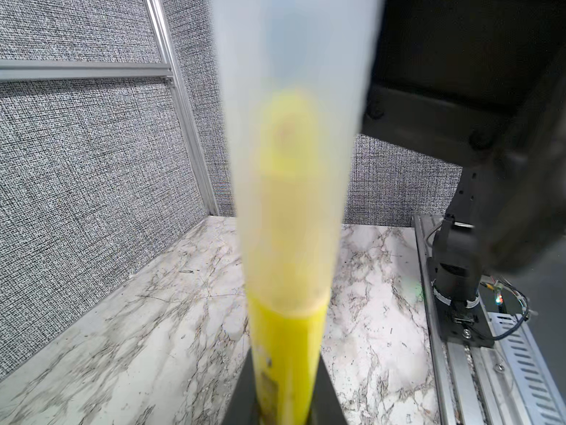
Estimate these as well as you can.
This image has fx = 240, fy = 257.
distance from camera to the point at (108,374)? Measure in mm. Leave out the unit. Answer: 405
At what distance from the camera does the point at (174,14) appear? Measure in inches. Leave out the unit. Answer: 29.6
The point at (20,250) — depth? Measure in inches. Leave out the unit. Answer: 19.3
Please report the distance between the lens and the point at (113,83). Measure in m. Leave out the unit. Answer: 0.650
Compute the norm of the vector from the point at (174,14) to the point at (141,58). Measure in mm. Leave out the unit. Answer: 167
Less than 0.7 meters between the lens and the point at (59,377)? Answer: Yes.
